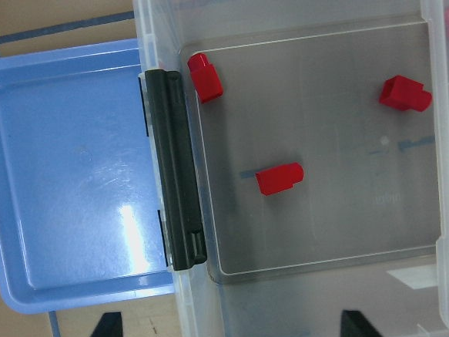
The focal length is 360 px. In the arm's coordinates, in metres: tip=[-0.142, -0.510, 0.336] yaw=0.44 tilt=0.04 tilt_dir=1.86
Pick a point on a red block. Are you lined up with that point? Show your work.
Red block: pixel (276, 179)
Spot straight below the gripper: (213, 212)
Gap right in the picture ≈ 0.081 m
Gap up in the picture ≈ 0.047 m
Picture right, in the arm's axes = (cos(yaw), sin(yaw)) = (cos(0.44), sin(0.44)) = (0.905, 0.426)
Picture up, in the arm's axes = (-sin(yaw), cos(yaw)) = (-0.426, 0.905)
Move = gap right × picture right + gap up × picture up = 0.081 × (0.905, 0.426) + 0.047 × (-0.426, 0.905) = (0.053, 0.077) m
New position = tip + move = (-0.142, -0.510) + (0.053, 0.077) = (-0.089, -0.433) m
Distance to move = √(0.053² + 0.077²) = 0.093 m
Lined up (within 0.02 m)? 0.093 ≥ 0.02, so no
